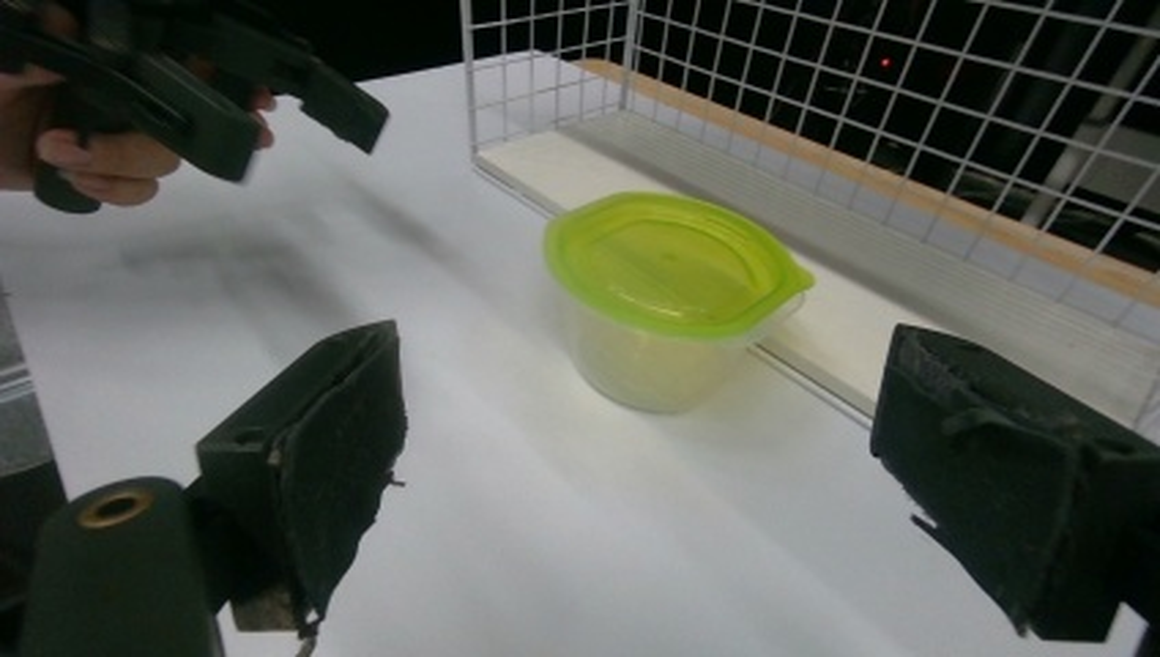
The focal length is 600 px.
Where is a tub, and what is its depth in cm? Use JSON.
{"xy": [671, 294], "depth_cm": 24.4}
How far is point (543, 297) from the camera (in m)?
0.326
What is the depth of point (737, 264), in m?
0.260
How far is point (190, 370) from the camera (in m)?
0.267
